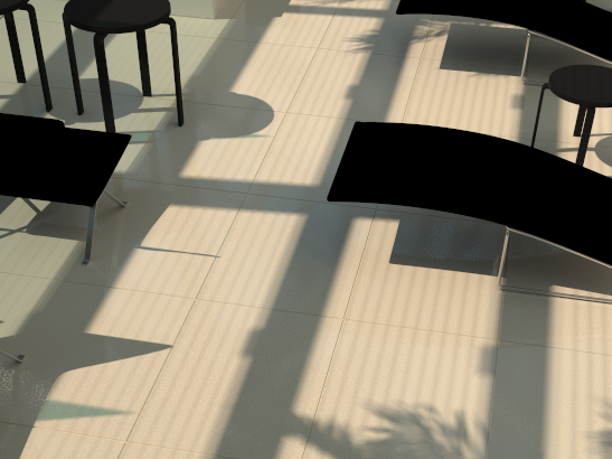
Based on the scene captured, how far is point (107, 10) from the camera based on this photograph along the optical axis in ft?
21.8

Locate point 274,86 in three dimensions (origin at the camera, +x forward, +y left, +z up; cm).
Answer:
(759, 23, 103)

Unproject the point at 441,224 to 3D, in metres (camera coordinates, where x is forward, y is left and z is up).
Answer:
(6.02, -0.82, 0.02)

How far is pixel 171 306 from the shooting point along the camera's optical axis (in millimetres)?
5302

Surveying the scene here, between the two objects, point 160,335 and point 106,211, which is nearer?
point 160,335

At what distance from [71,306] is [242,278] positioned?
95 cm

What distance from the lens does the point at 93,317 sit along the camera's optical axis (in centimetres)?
521

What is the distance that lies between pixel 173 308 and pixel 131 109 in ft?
7.84

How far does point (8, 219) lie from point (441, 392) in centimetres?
289

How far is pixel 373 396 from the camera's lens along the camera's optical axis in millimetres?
4701

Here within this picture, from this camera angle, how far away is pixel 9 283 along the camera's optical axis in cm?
546

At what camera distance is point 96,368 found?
4.86m

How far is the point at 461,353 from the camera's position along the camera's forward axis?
16.4 ft

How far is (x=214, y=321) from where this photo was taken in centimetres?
519

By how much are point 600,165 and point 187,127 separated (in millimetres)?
2804

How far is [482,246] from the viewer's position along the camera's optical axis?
583 centimetres

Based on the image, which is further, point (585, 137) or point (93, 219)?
point (585, 137)

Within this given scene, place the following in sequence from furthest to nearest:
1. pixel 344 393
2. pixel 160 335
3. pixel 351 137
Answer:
pixel 351 137 > pixel 160 335 > pixel 344 393

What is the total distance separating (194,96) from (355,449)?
3745 millimetres

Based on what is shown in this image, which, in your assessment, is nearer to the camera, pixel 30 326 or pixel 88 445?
pixel 88 445

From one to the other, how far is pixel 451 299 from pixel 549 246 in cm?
83

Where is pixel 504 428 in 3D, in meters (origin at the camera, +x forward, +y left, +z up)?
(4.52, -0.94, -0.93)

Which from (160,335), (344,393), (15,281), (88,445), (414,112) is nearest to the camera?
(88,445)
